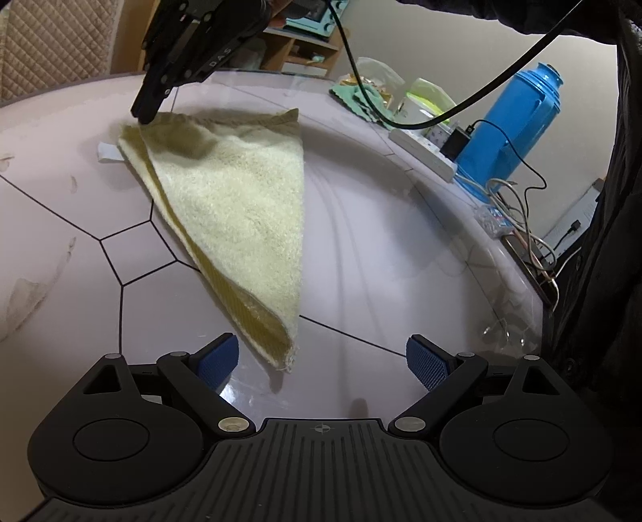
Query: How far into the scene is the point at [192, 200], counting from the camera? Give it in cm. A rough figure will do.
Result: It's roughly 22 centimetres from the lens.
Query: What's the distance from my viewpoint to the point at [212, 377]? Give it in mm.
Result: Depth: 114 millimetres.
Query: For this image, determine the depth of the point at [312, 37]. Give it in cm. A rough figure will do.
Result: Estimated at 99 centimetres.
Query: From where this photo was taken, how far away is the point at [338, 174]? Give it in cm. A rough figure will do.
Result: That's 35 centimetres.
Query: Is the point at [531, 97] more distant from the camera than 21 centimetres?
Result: yes
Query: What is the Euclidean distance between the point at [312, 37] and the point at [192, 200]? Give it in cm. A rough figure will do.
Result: Around 118 centimetres.
